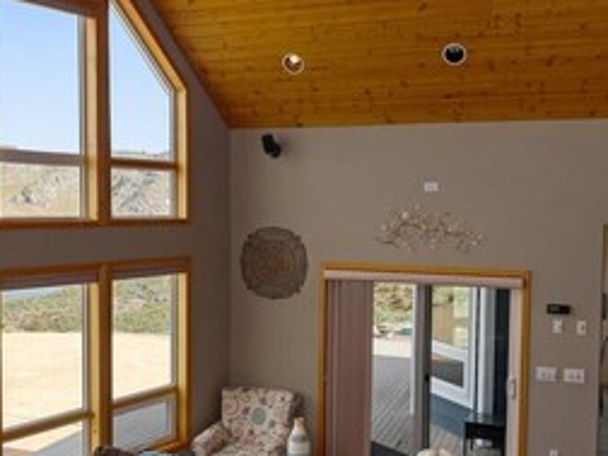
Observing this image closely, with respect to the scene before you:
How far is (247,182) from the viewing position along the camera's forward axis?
7.26m

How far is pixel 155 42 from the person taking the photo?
6.26 m

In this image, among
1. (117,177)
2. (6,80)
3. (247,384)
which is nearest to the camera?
(6,80)

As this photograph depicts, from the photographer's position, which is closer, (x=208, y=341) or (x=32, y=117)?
(x=32, y=117)

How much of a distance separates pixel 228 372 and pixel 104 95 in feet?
10.3

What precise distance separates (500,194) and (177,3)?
10.7ft

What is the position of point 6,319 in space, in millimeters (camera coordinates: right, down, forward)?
(-2134, 659, 5041)

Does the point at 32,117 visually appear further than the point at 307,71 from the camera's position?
No

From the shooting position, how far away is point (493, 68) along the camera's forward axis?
229 inches

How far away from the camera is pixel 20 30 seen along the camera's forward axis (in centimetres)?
520

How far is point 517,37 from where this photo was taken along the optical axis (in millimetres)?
5483

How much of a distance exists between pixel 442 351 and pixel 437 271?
4.51 feet

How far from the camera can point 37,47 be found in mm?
5339

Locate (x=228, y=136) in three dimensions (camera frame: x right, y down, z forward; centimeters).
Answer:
(-78, -93, 729)

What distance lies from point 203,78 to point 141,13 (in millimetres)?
914

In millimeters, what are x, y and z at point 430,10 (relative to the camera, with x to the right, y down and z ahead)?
(953, -1635, 5427)

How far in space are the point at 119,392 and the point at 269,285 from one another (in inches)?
72.8

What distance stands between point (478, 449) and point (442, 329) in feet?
4.15

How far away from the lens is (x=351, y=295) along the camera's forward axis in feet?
22.8

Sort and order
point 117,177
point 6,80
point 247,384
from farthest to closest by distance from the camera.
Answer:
point 247,384 > point 117,177 > point 6,80

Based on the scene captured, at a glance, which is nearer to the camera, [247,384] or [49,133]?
[49,133]

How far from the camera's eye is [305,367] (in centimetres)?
705

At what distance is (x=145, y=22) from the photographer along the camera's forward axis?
6136 millimetres
